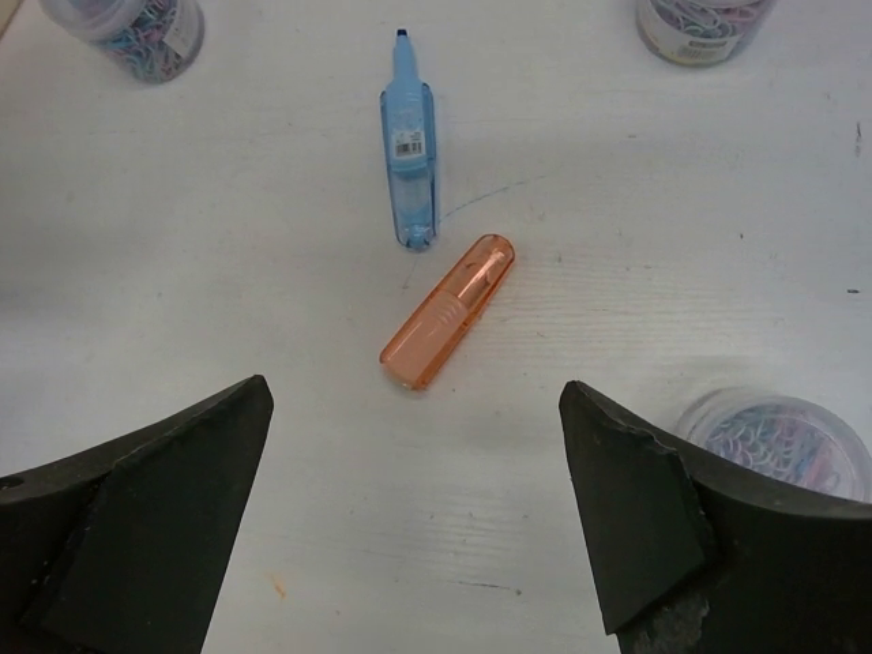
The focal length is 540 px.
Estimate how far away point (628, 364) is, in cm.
24.7
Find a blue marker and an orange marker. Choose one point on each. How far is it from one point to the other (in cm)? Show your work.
Blue marker: at (406, 98), depth ≈ 26.6 cm
Orange marker: at (425, 341), depth ≈ 25.3 cm
Offset in the image plane ≈ 12.2 cm
Depth offset = 26.6 - 25.3 = 1.3 cm
Distance = sqrt(offset in the image plane^2 + depth offset^2) = sqrt(12.2^2 + 1.3^2) = 12.3 cm
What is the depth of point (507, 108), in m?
0.27
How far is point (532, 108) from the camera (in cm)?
26.7
